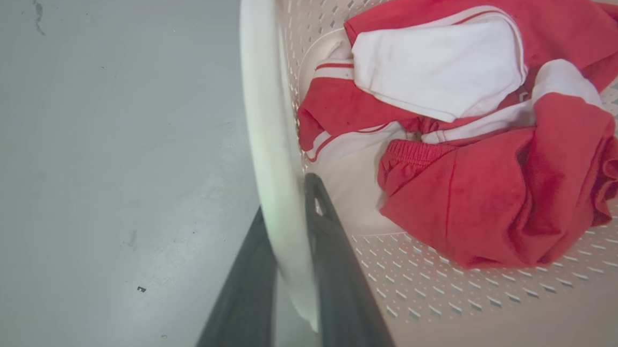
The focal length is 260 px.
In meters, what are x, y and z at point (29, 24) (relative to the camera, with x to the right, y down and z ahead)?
(-0.406, -0.217, 0.343)

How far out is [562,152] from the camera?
184 millimetres

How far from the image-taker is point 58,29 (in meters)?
0.347

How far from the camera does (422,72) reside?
231 millimetres

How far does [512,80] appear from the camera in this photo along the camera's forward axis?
229 millimetres

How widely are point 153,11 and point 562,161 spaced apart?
0.481 meters

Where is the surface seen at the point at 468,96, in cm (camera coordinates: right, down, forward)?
(14.1, -6.8, 23.0)

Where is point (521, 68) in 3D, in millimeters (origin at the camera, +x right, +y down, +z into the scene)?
(187, -92, 224)

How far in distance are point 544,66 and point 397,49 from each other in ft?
0.412

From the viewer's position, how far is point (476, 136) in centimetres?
23.9

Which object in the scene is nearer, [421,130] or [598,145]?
[598,145]

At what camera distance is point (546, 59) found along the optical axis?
22.8 centimetres

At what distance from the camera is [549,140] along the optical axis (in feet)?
0.627

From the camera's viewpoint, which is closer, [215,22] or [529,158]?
[529,158]

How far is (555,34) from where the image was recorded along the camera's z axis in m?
0.212

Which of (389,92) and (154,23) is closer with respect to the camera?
(389,92)

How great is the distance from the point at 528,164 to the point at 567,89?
0.068 m

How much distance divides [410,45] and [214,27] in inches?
10.12

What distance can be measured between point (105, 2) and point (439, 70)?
1.461 feet

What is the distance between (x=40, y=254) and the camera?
34.4cm

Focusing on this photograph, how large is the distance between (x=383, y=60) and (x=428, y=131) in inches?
3.22
